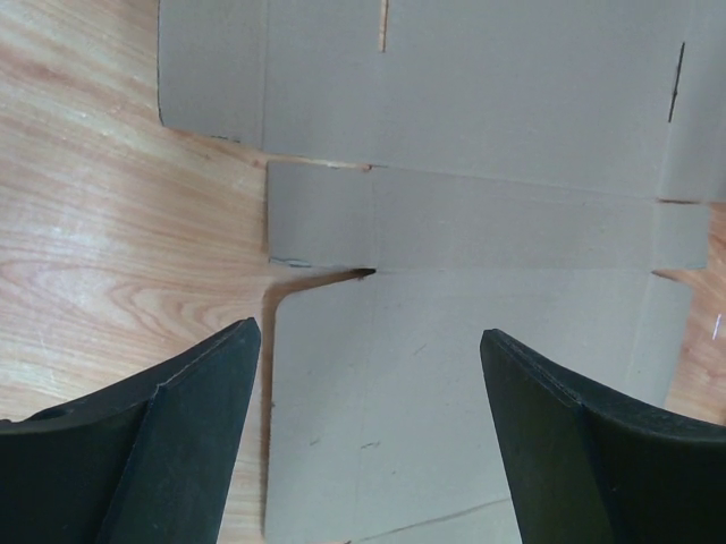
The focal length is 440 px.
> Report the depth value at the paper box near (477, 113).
Approximately 0.274 metres
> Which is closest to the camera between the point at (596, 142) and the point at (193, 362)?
The point at (193, 362)
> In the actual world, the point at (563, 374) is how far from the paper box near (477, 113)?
Approximately 0.216 metres
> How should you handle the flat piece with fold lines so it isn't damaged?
Fold gently along the creases
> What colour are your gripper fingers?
Your gripper fingers are black.
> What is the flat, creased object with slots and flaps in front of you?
An unfolded cardboard box
